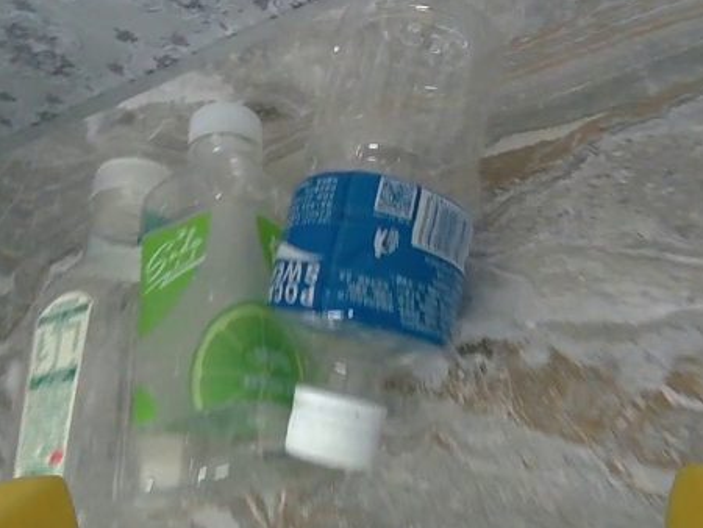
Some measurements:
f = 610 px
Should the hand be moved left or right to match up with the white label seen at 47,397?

Left

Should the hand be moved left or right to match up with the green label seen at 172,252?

Left

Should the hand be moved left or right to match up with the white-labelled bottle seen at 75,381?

Left

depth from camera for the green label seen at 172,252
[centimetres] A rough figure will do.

23 cm

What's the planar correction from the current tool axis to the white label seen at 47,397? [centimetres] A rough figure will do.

12 cm left / 7 cm down

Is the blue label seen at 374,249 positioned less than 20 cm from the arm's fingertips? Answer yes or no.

Yes

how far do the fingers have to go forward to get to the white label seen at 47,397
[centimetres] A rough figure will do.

12 cm

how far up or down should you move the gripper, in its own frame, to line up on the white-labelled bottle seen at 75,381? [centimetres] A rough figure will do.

6 cm down

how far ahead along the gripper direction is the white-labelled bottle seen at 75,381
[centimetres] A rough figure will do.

12 cm

